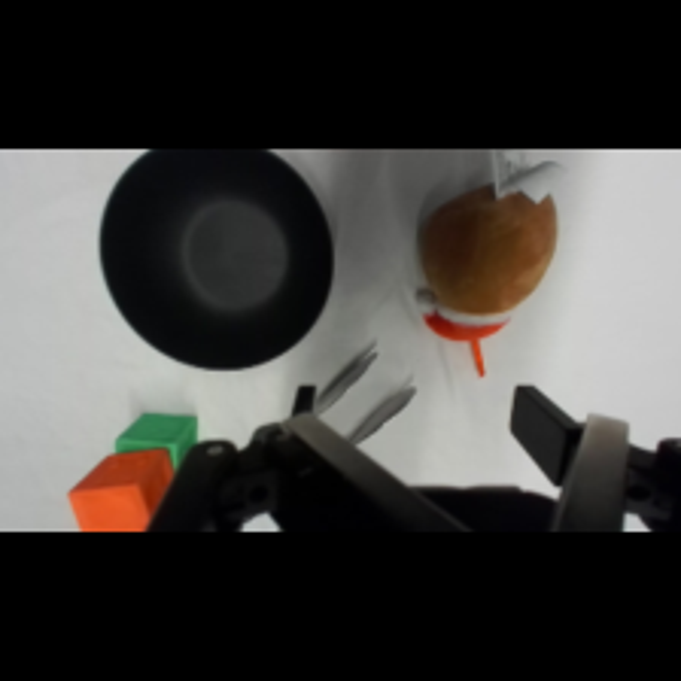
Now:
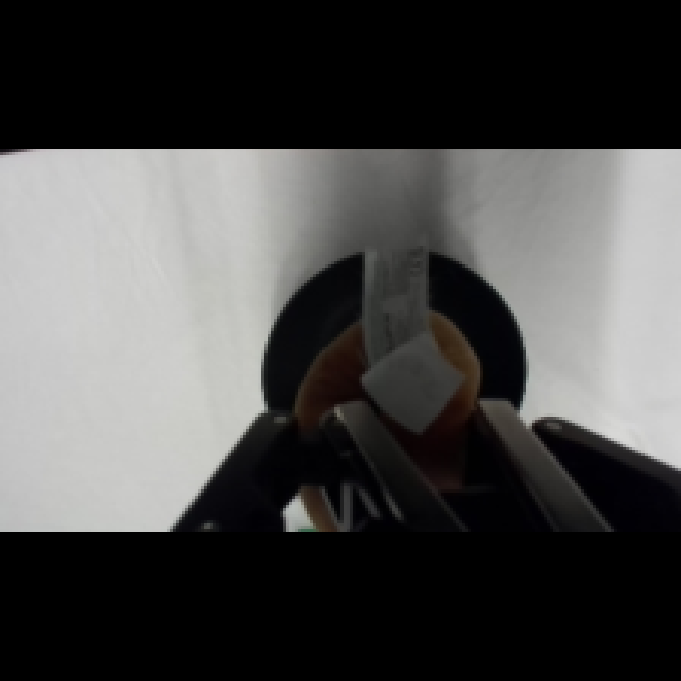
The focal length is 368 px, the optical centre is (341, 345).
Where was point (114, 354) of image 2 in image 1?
out of view
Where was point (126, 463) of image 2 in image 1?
out of view
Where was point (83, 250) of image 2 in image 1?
out of view
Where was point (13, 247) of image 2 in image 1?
out of view
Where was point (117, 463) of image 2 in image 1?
out of view
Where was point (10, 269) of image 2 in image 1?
out of view
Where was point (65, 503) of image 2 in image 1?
out of view
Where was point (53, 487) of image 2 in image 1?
out of view
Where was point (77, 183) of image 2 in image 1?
out of view
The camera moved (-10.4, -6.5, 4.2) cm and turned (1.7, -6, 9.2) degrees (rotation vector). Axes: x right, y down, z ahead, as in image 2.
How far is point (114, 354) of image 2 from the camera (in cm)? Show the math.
Same point in image 1: out of view, so can't triangulate
Estimated depth ≈ 30.8 cm
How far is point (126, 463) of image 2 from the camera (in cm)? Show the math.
Same point in image 1: out of view, so can't triangulate
Estimated depth ≈ 33.2 cm
